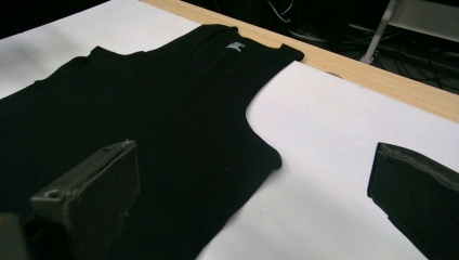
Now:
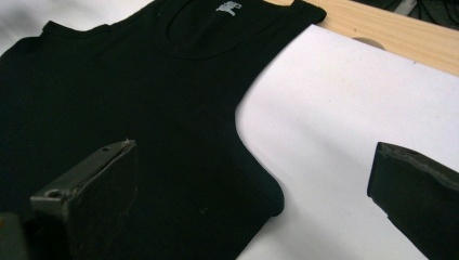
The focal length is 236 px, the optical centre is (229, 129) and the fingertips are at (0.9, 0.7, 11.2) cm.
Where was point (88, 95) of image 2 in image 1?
[132, 98]
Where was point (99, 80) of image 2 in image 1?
[140, 88]
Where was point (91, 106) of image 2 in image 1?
[135, 105]
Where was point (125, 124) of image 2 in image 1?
[162, 117]
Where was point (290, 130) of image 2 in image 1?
[283, 123]
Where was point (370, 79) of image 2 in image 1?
[334, 95]
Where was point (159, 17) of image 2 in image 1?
[184, 49]
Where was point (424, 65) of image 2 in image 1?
[368, 89]
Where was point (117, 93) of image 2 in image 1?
[155, 97]
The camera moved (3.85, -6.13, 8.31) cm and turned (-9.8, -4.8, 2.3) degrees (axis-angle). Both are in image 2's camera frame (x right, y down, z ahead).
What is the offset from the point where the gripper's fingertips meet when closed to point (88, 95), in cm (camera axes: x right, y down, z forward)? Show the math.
Same point in image 1: (132, 98)
Lens distortion: small
With the camera's turn undone = (132, 98) rotated by (9.8, 4.8, -2.3) degrees = (149, 61)
Disparity in x = 149 − 88 = 61 px
Pixels from centre = 149 − 229 = -80 px
Depth = (focal length × move right − pixels from centre × move ahead) / disparity = (236 × 3.85 − (-80) × 8.31) / 61 = (908.6 − (-664.8)) / 61 = 1573.4 / 61 = 25.8 cm
Right of the camera = (x − centre x) × depth / focal length = (88 − 229) × 25.8 / 236 = -15.4 cm
Down from the camera = (y − centre y) × depth / focal length = (95 − 129) × 25.8 / 236 = -3.7 cm
Offset = (right, down, depth) − fingertips = (-15.4, -3.7, 25.8) − (0.9, 0.7, 11.2) = (-16.3, -4.4, 14.6) cm
Would closing now pinch that exact spot? no
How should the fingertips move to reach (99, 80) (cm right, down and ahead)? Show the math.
Same point in image 1: (140, 88)
Lens distortion: small
With the camera's turn undone = (140, 88) rotated by (9.8, 4.8, -2.3) degrees = (156, 50)
Disparity in x = 156 − 99 = 57 px
Pixels from centre = 156 − 229 = -73 px
Depth = (focal length × move right − pixels from centre × move ahead) / disparity = (236 × 3.85 − (-73) × 8.31) / 57 = (908.6 − (-606.63)) / 57 = 1515.23 / 57 = 26.6 cm
Right of the camera = (x − centre x) × depth / focal length = (99 − 229) × 26.6 / 236 = -14.7 cm
Down from the camera = (y − centre y) × depth / focal length = (80 − 129) × 26.6 / 236 = -5.5 cm
Offset = (right, down, depth) − fingertips = (-14.7, -5.5, 26.6) − (0.9, 0.7, 11.2) = (-15.6, -6.2, 15.4) cm
Would closing now pinch that exact spot? no
